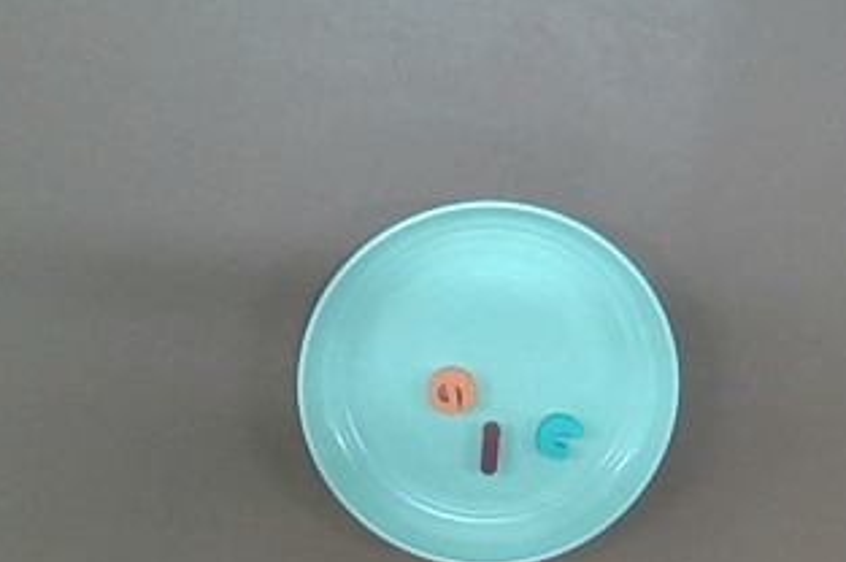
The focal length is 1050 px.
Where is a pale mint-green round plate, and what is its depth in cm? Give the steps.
Pixel: (514, 293)
Opposite edges: (298, 385), (677, 385)
Size in pixels = 677 - 298 = 379 px
Real size ~ 19.8 cm
Depth = focal length * real size / size in pixels = 1050 * 19.8 / 379 = 54.9 cm
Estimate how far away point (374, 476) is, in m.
0.566
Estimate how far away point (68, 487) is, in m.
0.563
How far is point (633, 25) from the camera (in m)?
0.539
